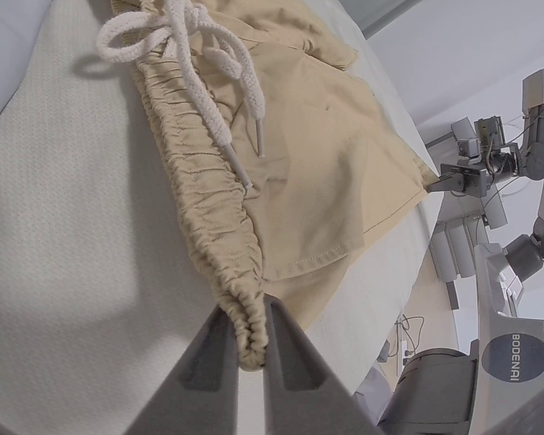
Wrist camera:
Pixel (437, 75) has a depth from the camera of 1645 millimetres.
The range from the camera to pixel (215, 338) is 72 millimetres.
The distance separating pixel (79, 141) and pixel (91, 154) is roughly 8 millimetres.
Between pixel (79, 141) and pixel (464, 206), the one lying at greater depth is pixel (464, 206).
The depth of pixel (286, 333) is 77 millimetres.
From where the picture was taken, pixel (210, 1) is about 131 millimetres away.
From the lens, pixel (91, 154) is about 85 millimetres away.
